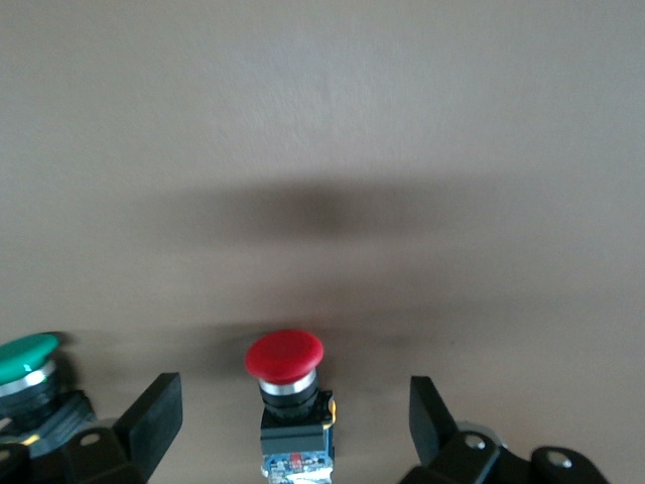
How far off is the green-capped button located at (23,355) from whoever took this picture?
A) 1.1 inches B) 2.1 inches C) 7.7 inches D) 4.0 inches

C

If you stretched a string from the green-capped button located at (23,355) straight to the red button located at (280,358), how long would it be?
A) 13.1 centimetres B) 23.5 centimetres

A

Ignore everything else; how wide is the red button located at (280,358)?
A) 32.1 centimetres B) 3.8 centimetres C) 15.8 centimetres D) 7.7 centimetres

B

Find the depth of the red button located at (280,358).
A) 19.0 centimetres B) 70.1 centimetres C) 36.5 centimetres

A

